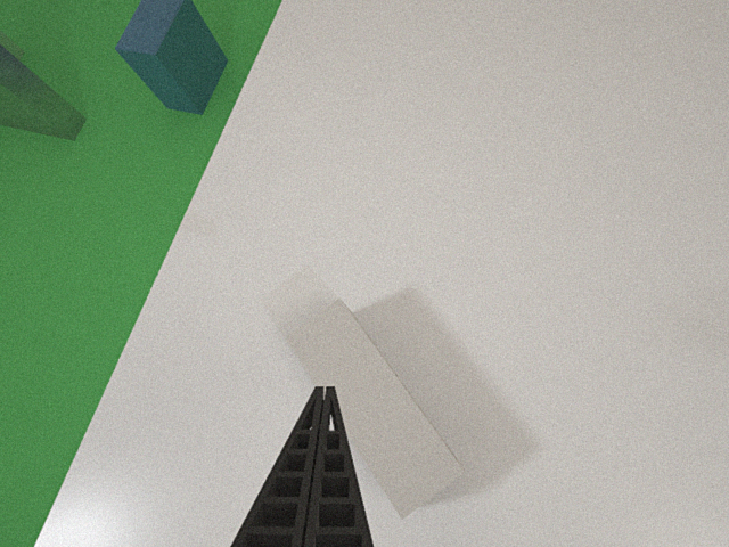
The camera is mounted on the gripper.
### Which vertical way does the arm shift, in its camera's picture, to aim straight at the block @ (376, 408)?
down

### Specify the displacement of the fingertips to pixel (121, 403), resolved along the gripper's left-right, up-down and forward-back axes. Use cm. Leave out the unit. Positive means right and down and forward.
-13.0, 7.5, 11.6

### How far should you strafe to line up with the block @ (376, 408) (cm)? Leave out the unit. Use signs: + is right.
1.9

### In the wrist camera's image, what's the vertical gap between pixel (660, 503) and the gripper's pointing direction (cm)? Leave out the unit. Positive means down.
8.3

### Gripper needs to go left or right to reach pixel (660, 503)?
right

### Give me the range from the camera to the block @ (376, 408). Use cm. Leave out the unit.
22.6

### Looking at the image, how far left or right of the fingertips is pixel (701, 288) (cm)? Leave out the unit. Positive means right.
18.6

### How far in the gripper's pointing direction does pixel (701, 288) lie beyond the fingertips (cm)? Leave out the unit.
9.7

